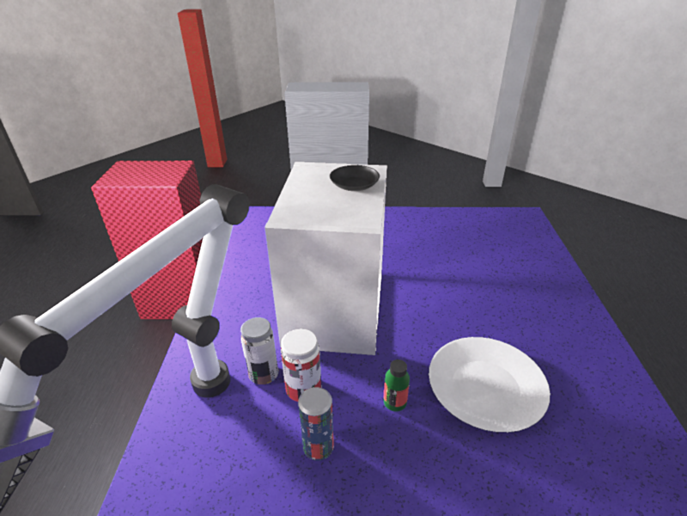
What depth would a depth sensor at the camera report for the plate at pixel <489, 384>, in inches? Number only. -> 35.5
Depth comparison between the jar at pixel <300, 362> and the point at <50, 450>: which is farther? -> point at <50, 450>
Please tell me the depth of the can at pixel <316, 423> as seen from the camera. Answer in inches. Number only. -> 28.2
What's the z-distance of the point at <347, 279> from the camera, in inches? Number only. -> 33.8
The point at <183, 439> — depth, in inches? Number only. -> 32.2
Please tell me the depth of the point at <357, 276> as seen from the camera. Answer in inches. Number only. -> 33.5
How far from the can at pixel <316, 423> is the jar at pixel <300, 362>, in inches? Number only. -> 4.8
